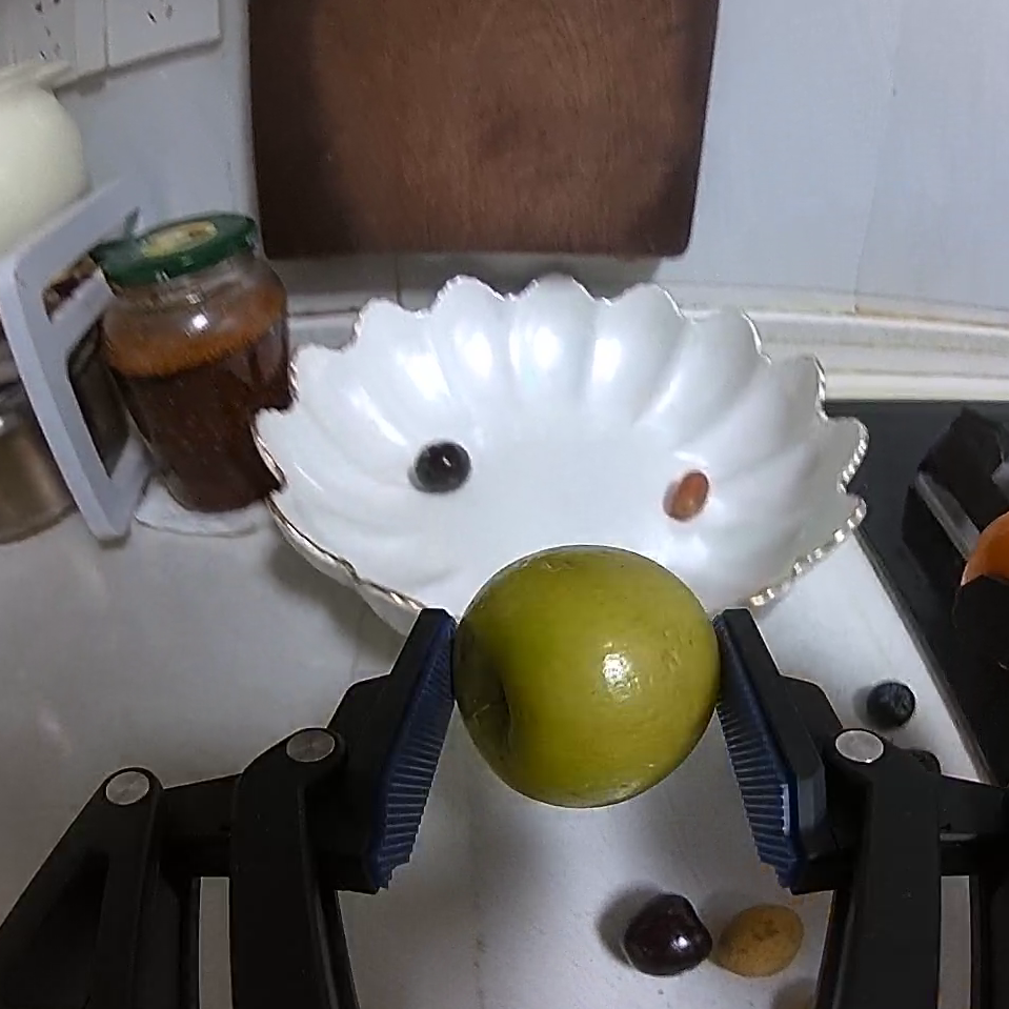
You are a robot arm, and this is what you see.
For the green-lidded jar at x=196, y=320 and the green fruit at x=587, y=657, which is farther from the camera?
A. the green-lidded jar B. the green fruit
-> A
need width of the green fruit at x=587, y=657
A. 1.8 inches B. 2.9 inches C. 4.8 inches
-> A
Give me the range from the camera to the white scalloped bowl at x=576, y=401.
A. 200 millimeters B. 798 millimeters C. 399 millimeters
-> C
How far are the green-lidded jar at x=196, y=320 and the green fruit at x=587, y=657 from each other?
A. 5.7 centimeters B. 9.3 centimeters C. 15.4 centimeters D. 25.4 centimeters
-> D
